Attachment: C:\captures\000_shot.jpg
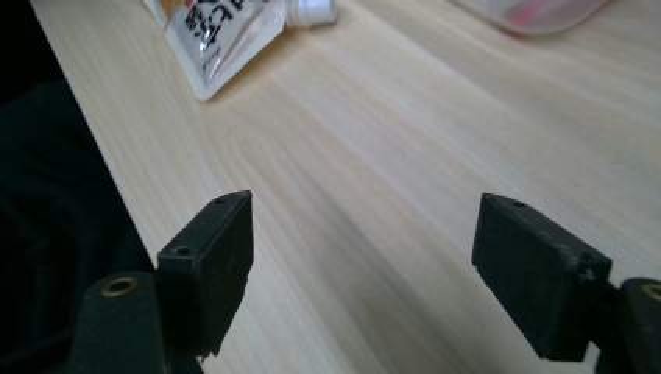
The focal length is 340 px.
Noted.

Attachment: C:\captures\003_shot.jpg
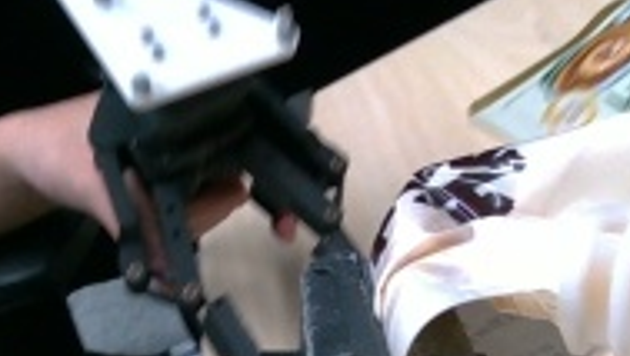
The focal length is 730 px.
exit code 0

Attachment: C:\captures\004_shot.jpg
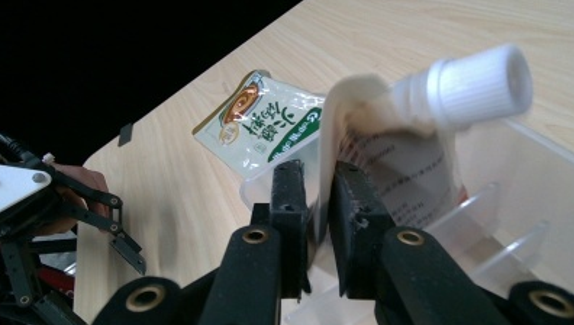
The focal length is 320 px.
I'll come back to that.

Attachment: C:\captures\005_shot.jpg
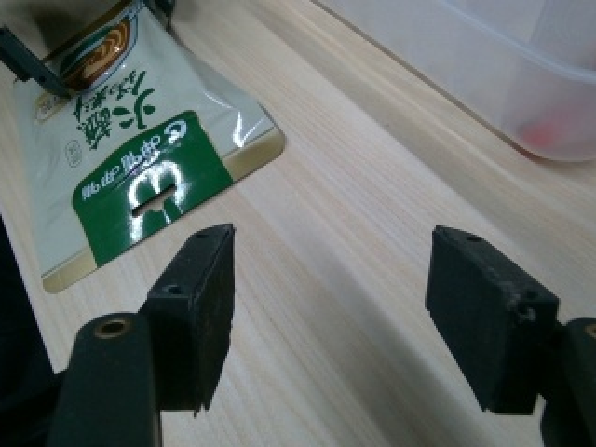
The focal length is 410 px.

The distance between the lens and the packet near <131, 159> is 8.0 inches.
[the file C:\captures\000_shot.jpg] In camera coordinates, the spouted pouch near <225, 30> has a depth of 7.9 inches.
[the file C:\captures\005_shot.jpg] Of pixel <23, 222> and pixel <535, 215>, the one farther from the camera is pixel <23, 222>.
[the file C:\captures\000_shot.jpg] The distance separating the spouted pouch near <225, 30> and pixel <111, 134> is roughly 3.8 inches.
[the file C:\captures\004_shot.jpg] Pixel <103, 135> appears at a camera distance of 28.5 inches.
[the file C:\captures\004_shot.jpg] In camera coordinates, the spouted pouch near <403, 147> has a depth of 4.5 inches.
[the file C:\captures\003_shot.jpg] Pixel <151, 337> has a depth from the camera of 53.7 inches.
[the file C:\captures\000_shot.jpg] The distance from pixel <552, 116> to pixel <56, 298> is 12.1 inches.
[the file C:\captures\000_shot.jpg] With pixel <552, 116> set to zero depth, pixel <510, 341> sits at -1.1 inches.
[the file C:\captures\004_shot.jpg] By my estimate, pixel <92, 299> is 12.0 inches from the camera.
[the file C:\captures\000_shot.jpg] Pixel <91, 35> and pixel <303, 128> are 9.0 inches apart.
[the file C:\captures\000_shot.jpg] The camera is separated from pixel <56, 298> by 9.0 inches.
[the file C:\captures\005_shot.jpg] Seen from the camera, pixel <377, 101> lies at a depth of 7.4 inches.
